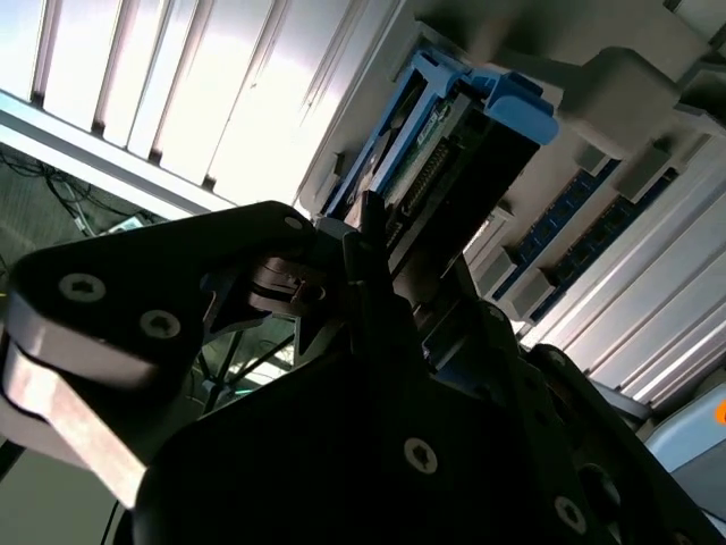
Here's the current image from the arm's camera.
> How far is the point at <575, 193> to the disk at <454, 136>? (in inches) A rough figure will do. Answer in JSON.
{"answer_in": 8}
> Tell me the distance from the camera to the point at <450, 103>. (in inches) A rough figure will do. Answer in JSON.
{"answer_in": 5}
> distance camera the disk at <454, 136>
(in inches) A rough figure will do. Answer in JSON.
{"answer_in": 5}
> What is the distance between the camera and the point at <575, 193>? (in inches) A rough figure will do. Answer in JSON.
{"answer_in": 12}
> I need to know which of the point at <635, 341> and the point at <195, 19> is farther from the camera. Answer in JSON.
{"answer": "point at <635, 341>"}
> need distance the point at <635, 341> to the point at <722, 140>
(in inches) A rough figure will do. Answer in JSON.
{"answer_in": 7}
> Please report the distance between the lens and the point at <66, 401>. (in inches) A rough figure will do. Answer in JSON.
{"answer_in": 3}
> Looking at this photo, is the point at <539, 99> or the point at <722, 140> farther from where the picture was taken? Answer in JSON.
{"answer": "point at <722, 140>"}
